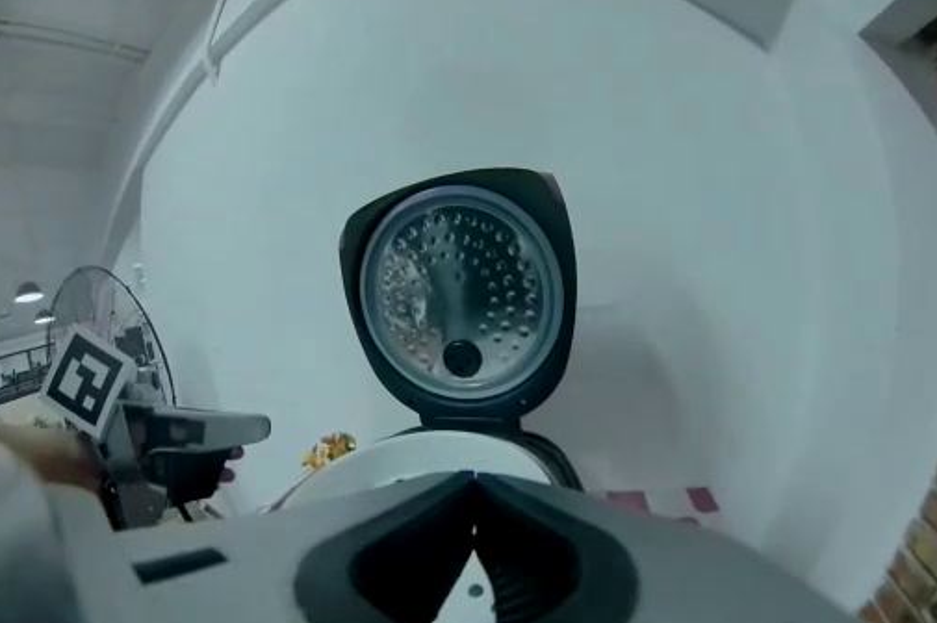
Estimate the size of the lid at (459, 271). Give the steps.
Actual span ~ 26.4 cm
Edges: (444, 178), (485, 420)
Span in the image = sqrt((485 - 444)**2 + (420 - 178)**2) = 245 px
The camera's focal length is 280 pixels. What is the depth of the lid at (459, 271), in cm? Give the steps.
Distance = focal length * actual span / span in the image = 280 * 26.4 / 245 = 30.2 cm
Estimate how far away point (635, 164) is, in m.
0.319
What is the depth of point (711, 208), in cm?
29.8
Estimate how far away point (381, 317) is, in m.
0.331
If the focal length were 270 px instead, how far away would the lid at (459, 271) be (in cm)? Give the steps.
Distance = focal length * actual span / span in the image = 270 * 26.4 / 245 = 29.1 cm
